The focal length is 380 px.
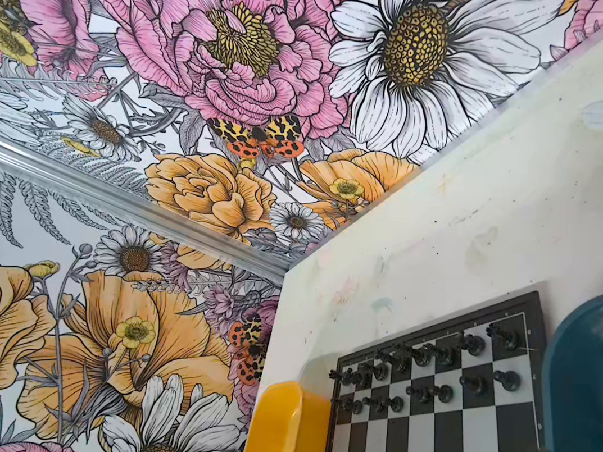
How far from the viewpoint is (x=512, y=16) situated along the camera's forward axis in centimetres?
41.4

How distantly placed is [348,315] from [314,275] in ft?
0.649

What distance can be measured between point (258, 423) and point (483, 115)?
0.560 metres

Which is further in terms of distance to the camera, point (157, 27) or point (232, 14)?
point (157, 27)

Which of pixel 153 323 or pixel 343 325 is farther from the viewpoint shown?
pixel 153 323

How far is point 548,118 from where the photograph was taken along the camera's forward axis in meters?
0.388

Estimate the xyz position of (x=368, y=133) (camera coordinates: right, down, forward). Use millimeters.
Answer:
(111, -136, 604)

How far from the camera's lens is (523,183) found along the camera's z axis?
383mm

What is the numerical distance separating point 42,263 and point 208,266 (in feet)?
0.947

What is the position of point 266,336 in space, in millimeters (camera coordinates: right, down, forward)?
(-78, 255, 941)

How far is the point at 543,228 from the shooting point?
33.7 cm

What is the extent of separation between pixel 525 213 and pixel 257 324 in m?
0.710

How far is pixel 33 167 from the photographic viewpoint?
85.0 cm

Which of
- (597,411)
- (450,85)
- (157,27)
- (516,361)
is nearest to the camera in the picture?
(597,411)

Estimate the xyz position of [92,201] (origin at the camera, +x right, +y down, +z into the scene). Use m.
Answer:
(-0.409, -0.042, 0.885)

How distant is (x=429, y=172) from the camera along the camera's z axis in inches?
22.23

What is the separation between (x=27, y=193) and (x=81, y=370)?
0.328m

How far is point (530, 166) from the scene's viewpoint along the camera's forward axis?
384 millimetres

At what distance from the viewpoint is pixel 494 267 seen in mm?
372

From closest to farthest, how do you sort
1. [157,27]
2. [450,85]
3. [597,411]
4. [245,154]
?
[597,411]
[450,85]
[157,27]
[245,154]

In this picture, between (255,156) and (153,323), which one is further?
(153,323)

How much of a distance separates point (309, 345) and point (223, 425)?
0.294 metres

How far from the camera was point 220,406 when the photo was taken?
2.734 feet
